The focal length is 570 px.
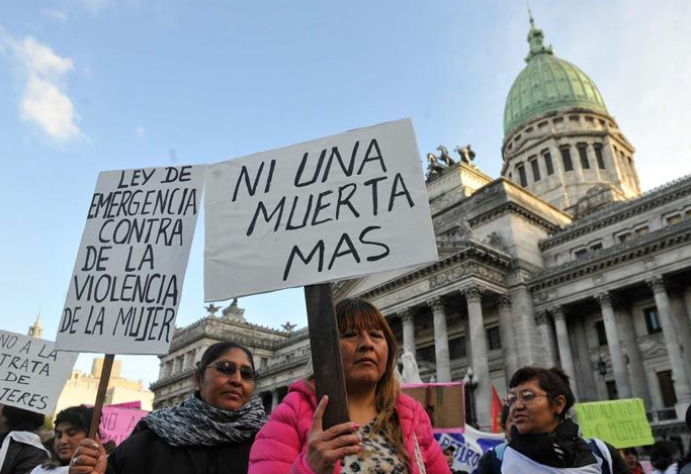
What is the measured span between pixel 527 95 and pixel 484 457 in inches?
2271

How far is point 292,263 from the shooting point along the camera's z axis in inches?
121

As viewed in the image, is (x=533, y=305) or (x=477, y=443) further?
(x=533, y=305)

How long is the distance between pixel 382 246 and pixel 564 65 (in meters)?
63.1

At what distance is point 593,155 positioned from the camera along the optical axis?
5072 cm

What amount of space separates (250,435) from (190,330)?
185 feet

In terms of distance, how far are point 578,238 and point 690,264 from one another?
8407mm

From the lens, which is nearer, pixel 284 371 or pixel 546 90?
pixel 284 371

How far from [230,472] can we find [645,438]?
13100mm

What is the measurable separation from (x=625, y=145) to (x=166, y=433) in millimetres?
57936

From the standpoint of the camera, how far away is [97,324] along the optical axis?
4509 mm

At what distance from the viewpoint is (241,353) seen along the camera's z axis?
12.8 ft

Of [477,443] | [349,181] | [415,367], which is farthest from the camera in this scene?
[415,367]

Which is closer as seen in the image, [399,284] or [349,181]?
[349,181]

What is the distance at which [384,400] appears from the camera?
9.38 feet

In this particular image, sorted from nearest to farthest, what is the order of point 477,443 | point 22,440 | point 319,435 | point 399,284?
point 319,435
point 22,440
point 477,443
point 399,284

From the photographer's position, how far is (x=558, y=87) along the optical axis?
2202 inches

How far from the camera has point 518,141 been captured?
55.1 meters

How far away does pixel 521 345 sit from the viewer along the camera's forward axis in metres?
29.7

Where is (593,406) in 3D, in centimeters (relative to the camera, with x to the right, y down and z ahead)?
(605, 415, 1373)

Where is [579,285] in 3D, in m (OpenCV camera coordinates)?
(12.21, 2.54, 29.45)

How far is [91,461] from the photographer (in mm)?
3145

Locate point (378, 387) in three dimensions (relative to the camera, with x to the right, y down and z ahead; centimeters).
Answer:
(17, 79, 295)
